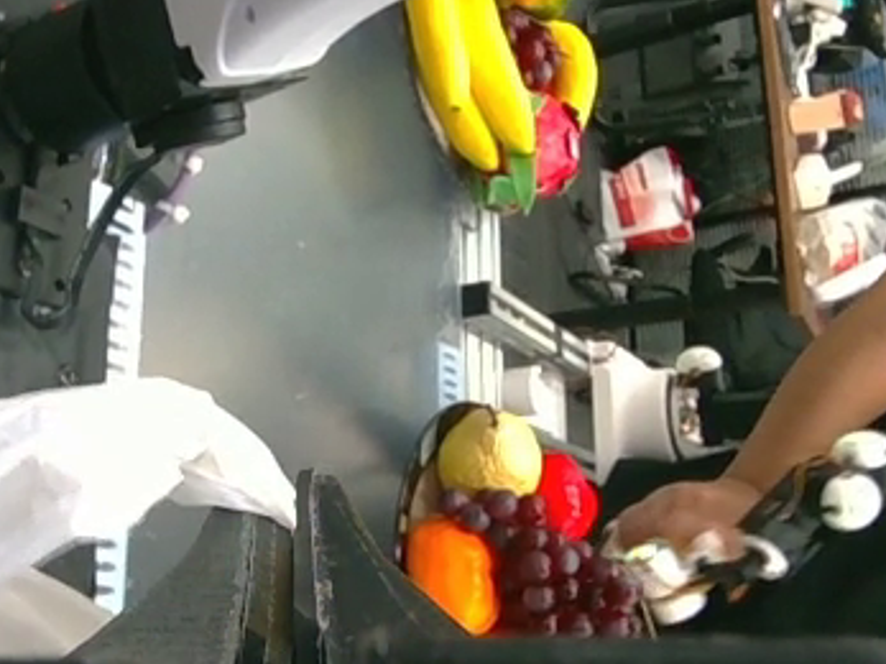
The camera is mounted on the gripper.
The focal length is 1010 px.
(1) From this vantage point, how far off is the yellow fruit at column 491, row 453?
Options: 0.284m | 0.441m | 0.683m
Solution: 0.683m
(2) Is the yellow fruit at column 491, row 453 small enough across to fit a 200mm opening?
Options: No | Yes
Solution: Yes
